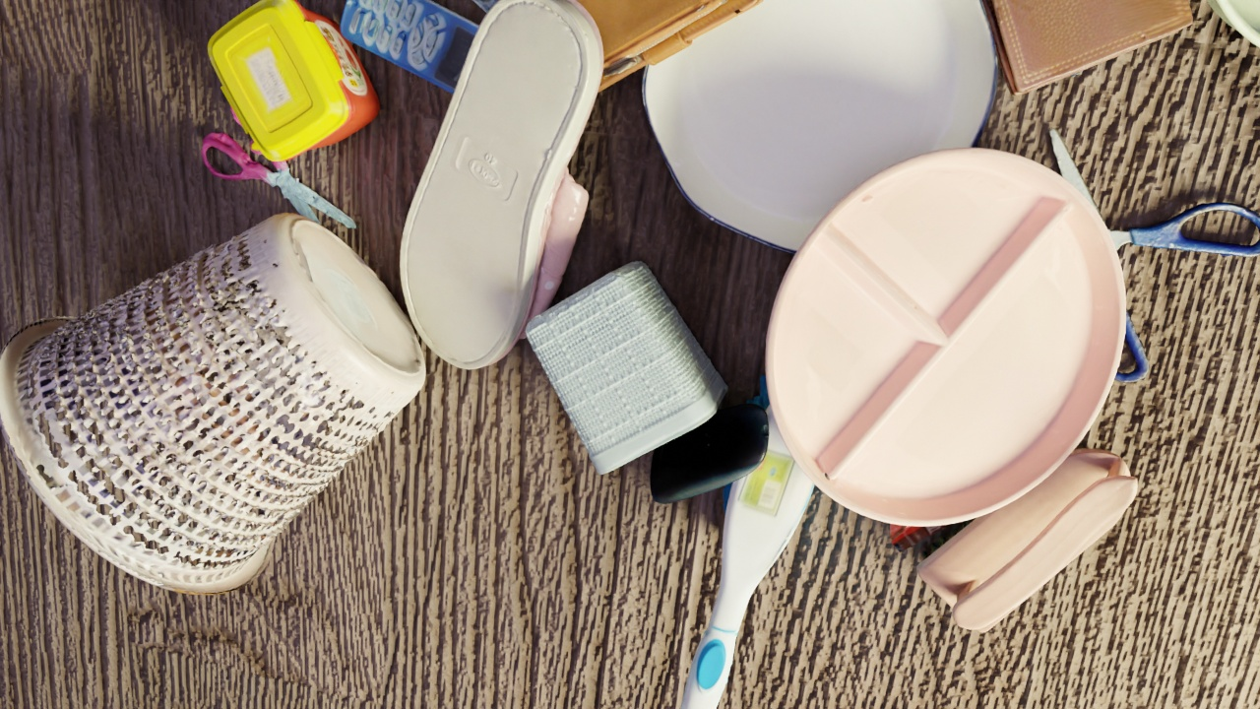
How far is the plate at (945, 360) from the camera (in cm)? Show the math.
Edge pixels: (945, 150), (945, 525)
Real size across the view ≈ 22.6 cm
Size in pixels = 525 - 150 = 375 px
Focal length ≈ 900 px
Distance from the camera = focal length · real size / size in pixels = 900 · 22.6 / 375 = 54.2 cm
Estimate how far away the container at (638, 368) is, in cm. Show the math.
Edge pixels: (588, 285), (670, 441)
Real size across the view ≈ 11.9 cm
Size in pixels = √((670 - 588)² + (441 - 285)²) = 176 px
Distance from the camera = focal length · real size / size in pixels = 900 · 11.9 / 176 = 60.9 cm
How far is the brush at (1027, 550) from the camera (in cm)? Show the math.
Edge pixels: (945, 602), (1122, 460)
Real size across the view ≈ 14.8 cm
Size in pixels = √((1122 - 945)² + (602 - 460)²) = 227 px
Distance from the camera = focal length · real size / size in pixels = 900 · 14.8 / 227 = 58.7 cm
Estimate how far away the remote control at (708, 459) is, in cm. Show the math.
Edge pixels: (650, 485), (768, 424)
Real size across the view ≈ 8.9 cm
Size in pixels = √((768 - 650)² + (485 - 424)²) = 133 px
Distance from the camera = focal length · real size / size in pixels = 900 · 8.9 / 133 = 60.2 cm
